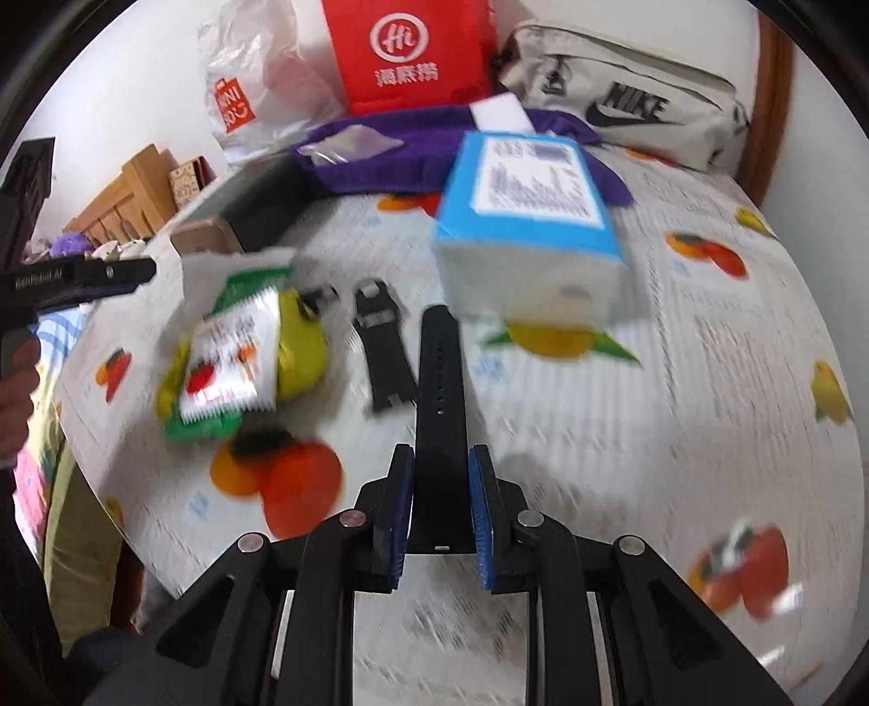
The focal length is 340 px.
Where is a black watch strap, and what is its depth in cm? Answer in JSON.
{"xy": [375, 322], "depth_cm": 18.5}
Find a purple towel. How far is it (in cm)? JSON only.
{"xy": [417, 168], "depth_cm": 24.9}
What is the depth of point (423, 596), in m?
0.110
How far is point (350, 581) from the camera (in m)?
0.062
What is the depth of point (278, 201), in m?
0.243
